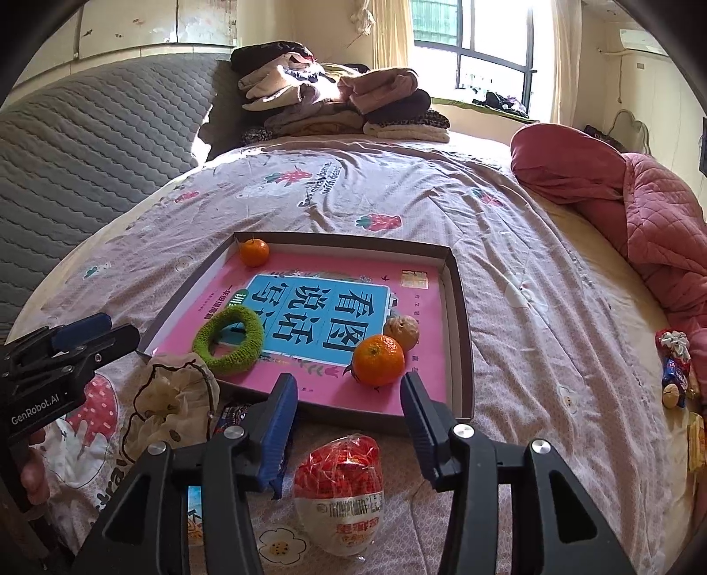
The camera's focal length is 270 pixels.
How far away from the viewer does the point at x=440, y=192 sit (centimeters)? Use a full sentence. The range from the camera to the point at x=440, y=192 is 50.3cm.
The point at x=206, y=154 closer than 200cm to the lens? Yes.
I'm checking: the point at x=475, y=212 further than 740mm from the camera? No.
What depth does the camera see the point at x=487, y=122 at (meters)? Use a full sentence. Along the camera's viewing axis, the point at x=487, y=122 is 1.957m out.
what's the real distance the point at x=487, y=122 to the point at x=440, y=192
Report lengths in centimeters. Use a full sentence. Measured point to point, the point at x=487, y=122 and the point at x=440, y=192 are 245.4cm apart.
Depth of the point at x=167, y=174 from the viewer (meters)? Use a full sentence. Relative to the camera, the point at x=167, y=174 sits at a depth of 0.724m.
